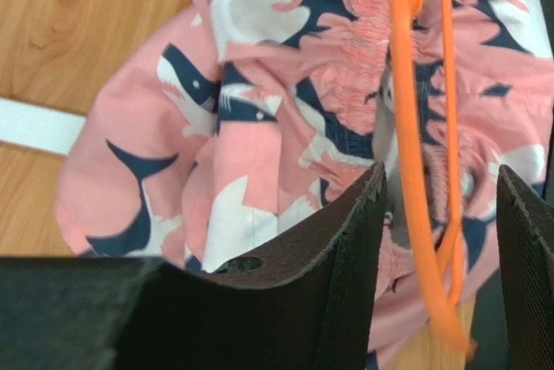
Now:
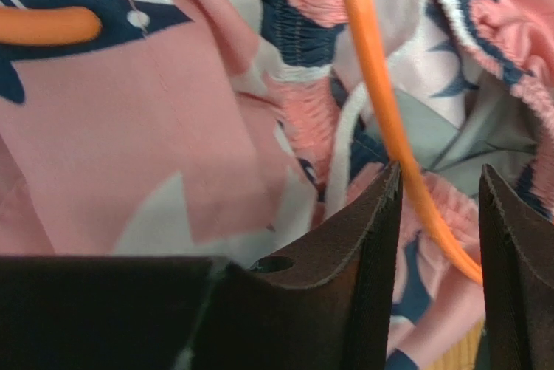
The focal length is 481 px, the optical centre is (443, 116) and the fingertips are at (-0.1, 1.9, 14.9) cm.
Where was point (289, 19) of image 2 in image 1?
[341, 130]
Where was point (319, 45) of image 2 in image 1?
[358, 144]
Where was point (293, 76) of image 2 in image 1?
[345, 160]
